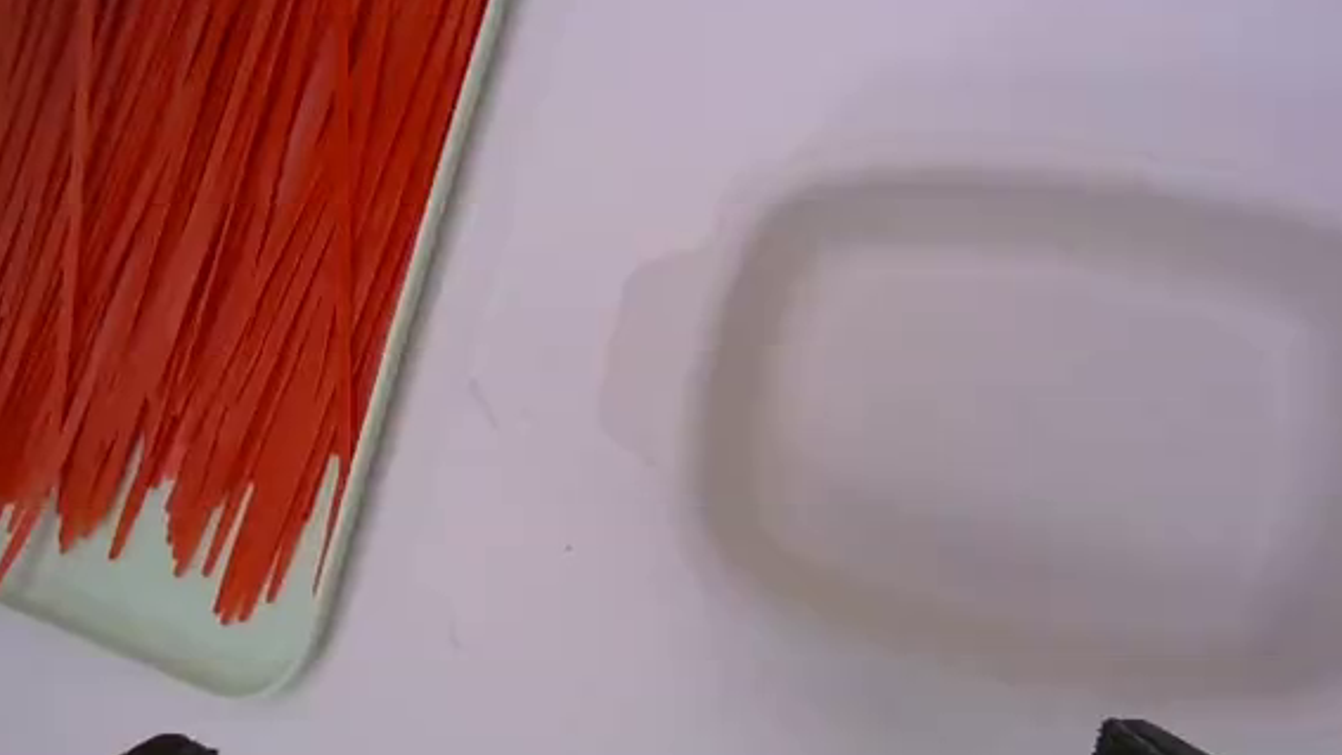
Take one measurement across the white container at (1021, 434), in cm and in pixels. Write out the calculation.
Real size: about 14.8 cm
Edge pixels: (1023, 673), (1074, 181)
Size in the image = sqrt((1074 - 1023)^2 + (673 - 181)^2) = 495 px
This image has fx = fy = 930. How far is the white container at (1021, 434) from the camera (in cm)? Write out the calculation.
Distance = focal length * real size / size in the image = 930 * 14.8 / 495 = 27.8 cm
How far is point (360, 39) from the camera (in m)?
0.342
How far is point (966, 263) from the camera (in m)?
0.286
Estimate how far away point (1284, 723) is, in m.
0.251
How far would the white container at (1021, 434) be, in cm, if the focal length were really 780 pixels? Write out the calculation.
Distance = focal length * real size / size in the image = 780 * 14.8 / 495 = 23.3 cm
